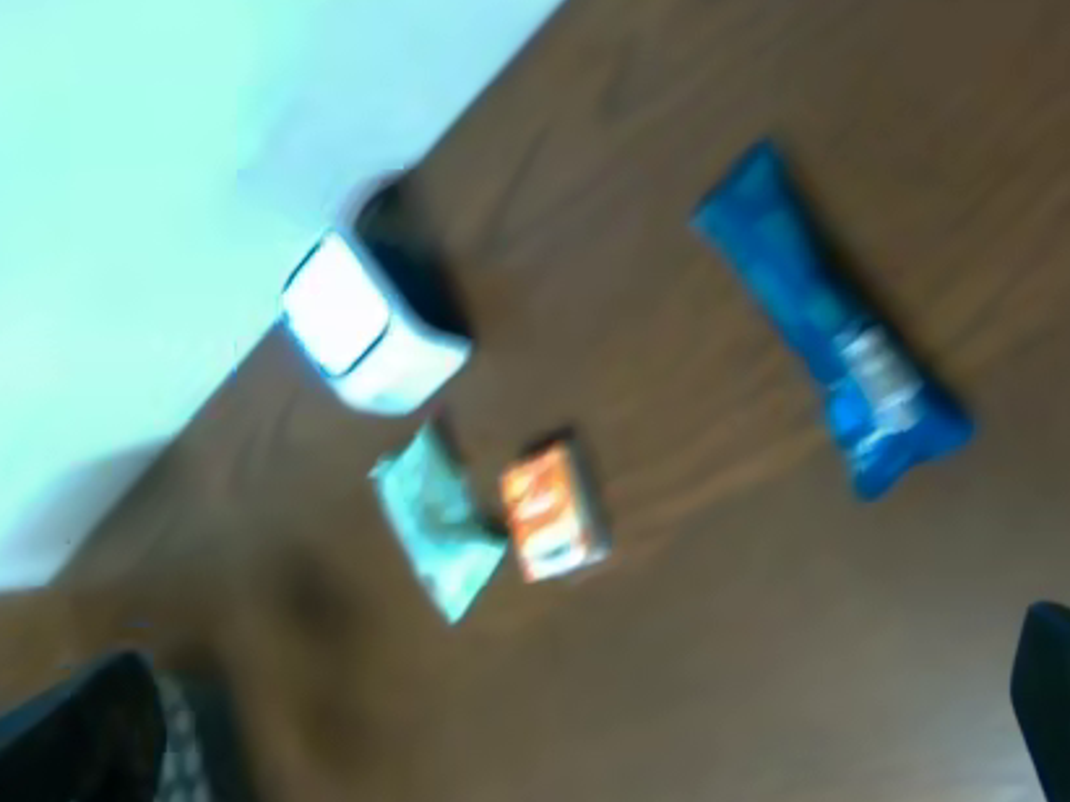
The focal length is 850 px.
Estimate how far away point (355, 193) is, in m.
0.655
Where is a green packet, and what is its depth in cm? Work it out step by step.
Position in the image: (451, 545)
Edge pixels: (396, 455), (480, 590)
Size in the image = √((480 - 396)² + (590 - 455)²) = 159 px
Actual size ≈ 11.3 cm
Distance = focal length × actual size / size in the image = 850 × 11.3 / 159 = 60.4 cm
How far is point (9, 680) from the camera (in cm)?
105.2
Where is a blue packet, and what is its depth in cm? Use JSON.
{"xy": [896, 415], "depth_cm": 39.7}
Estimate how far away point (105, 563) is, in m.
1.005
